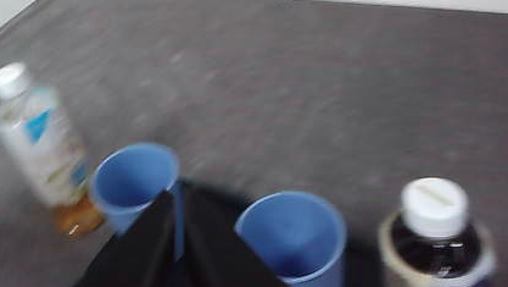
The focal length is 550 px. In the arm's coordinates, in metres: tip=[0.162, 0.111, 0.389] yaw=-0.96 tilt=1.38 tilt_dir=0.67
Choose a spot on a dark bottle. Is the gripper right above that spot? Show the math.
Dark bottle: pixel (436, 253)
Going straight down, the gripper lands: below the image
Offset right in the image ≈ 0.096 m
Offset up in the image ≈ 0.117 m
Image right, in the arm's axes = (cos(yaw), sin(yaw)) = (cos(-0.96), sin(-0.96)) = (0.574, -0.819)
Image up, in the arm's axes = (-sin(yaw), cos(yaw)) = (0.819, 0.574)
Move = offset right · image right + offset up · image up = 0.096 · (0.574, -0.819) + 0.117 · (0.819, 0.574) = (0.151, -0.011) m
Goal = tip + move = (0.162, 0.111) + (0.151, -0.011) = (0.313, 0.100) m
Length of the move = √(0.151² + (-0.011)²) = 0.151 m
Lined up (within 0.02 m)? 0.151 ≥ 0.02, so no
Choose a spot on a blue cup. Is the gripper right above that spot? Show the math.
Blue cup: pixel (295, 230)
Going straight down, the gripper lands: below the image
Offset right in the image ≈ 0.024 m
Offset up in the image ≈ 0.236 m
Image right, in the arm's axes = (cos(yaw), sin(yaw)) = (cos(-0.96), sin(-0.96)) = (0.574, -0.819)
Image up, in the arm's axes = (-sin(yaw), cos(yaw)) = (0.819, 0.574)
Move = offset right · image right + offset up · image up = 0.024 · (0.574, -0.819) + 0.236 · (0.819, 0.574) = (0.207, 0.116) m
Goal = tip + move = (0.162, 0.111) + (0.207, 0.116) = (0.369, 0.227) m
Length of the move = √(0.207² + 0.116²) = 0.237 m
Lined up (within 0.02 m)? 0.237 ≥ 0.02, so no
